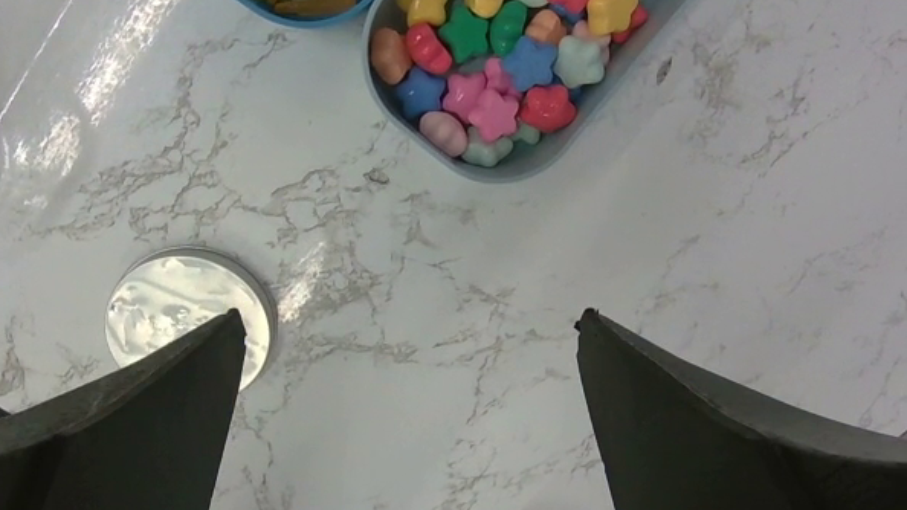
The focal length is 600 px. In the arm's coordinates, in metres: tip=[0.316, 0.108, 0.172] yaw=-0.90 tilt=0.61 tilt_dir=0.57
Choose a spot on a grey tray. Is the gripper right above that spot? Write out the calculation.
Grey tray: pixel (668, 3)
Spot straight below the gripper: (386, 211)
Error right in the image ≈ 0.123 m
Error up in the image ≈ 0.097 m
Image right, in the arm's axes = (cos(yaw), sin(yaw)) = (cos(-0.90), sin(-0.90)) = (0.622, -0.783)
Image up, in the arm's axes = (-sin(yaw), cos(yaw)) = (0.783, 0.622)
Move = error right * image right + error up * image up = 0.123 * (0.622, -0.783) + 0.097 * (0.783, 0.622) = (0.152, -0.036) m
Goal = tip + move = (0.316, 0.108) + (0.152, -0.036) = (0.468, 0.072) m
Distance to move = sqrt(0.152^2 + (-0.036)^2) = 0.156 m
Lined up (within 0.02 m)? 0.156 >= 0.02, so no
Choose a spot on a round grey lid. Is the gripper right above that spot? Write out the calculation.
Round grey lid: pixel (185, 286)
Spot straight below the gripper: (386, 211)
Error right in the image ≈ -0.101 m
Error up in the image ≈ -0.034 m
Image right, in the arm's axes = (cos(yaw), sin(yaw)) = (cos(-0.90), sin(-0.90)) = (0.622, -0.783)
Image up, in the arm's axes = (-sin(yaw), cos(yaw)) = (0.783, 0.622)
Move = error right * image right + error up * image up = -0.101 * (0.622, -0.783) + (-0.034) * (0.783, 0.622) = (-0.089, 0.058) m
Goal = tip + move = (0.316, 0.108) + (-0.089, 0.058) = (0.227, 0.166) m
Distance to move = sqrt((-0.089)^2 + 0.058^2) = 0.106 m
Lined up (within 0.02 m)? 0.106 >= 0.02, so no
